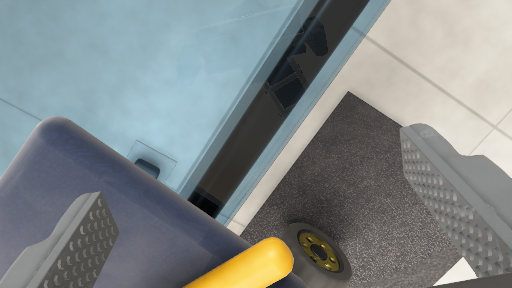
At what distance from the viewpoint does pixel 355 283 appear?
1235mm

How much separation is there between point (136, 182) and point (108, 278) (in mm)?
76

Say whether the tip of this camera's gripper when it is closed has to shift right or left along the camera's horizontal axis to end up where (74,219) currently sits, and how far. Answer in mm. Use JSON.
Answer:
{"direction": "left", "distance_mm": 59}

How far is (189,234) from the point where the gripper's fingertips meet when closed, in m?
0.125

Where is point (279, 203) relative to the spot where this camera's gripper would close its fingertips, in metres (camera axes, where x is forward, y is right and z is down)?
(0.966, 0.066, 0.149)

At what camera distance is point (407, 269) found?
1.216 metres

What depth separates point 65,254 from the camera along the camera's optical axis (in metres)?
0.122

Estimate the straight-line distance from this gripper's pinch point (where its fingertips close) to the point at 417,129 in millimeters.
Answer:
61

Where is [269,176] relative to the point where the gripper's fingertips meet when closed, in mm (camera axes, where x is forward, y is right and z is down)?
(939, 38, 73)

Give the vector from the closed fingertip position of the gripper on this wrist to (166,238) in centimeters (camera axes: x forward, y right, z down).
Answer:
(10.9, -5.6, 4.6)

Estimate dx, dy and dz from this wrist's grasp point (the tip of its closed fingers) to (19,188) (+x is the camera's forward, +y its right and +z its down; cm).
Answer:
(9.3, -14.1, 1.2)

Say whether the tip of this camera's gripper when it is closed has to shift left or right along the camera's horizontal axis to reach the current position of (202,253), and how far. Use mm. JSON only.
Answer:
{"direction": "left", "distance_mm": 34}

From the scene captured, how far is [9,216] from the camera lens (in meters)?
0.253

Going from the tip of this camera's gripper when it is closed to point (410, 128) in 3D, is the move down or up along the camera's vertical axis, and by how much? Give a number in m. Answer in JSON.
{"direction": "up", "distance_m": 0.020}

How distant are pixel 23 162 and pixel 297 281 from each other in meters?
0.196

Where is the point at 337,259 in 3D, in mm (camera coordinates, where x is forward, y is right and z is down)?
(1089, 219, 310)

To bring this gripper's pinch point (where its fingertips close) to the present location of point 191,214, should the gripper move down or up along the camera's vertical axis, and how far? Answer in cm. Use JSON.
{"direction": "down", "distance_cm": 3.1}

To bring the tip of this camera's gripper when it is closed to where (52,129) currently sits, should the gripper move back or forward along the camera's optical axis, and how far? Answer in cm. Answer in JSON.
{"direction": "forward", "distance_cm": 8.3}

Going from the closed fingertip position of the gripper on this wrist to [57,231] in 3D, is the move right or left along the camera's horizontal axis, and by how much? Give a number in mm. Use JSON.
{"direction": "left", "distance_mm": 62}

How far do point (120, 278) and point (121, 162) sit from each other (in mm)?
83
